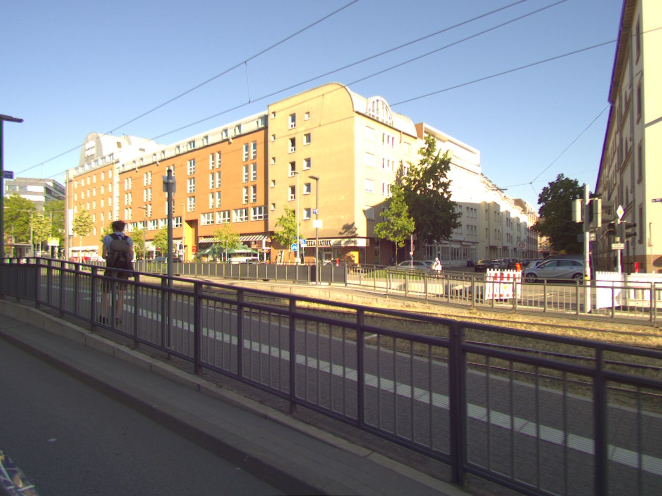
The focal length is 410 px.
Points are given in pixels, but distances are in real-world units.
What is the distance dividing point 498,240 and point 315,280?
218 feet

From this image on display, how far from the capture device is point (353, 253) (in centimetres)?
4367

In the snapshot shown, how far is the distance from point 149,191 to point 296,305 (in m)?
67.0

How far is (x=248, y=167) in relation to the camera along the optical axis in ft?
175

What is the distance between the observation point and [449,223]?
141 ft

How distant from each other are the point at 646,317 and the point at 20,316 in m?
14.3

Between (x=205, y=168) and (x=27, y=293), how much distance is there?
54.2 metres

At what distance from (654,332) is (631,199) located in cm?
2191

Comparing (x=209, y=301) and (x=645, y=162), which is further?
(x=645, y=162)

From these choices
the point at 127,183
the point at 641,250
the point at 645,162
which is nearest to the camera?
the point at 645,162

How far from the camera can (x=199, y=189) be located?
60.5 meters

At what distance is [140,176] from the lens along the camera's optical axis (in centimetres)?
7320

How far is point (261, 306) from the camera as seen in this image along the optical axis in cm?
1277

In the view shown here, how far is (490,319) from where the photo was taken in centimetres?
1024

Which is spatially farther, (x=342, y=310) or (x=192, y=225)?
(x=192, y=225)

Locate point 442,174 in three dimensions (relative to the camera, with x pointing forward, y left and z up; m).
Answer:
(43.88, -11.71, 7.54)

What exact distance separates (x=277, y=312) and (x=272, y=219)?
126 feet

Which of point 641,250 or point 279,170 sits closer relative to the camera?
point 641,250

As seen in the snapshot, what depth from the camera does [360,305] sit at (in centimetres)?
1319

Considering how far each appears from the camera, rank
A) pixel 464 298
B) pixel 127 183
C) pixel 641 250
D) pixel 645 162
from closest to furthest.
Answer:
pixel 464 298
pixel 645 162
pixel 641 250
pixel 127 183

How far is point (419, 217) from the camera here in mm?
41437

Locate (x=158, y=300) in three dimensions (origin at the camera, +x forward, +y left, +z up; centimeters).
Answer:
(905, 383, -113)

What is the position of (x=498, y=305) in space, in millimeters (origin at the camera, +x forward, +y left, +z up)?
(13110, -5256, -1751)
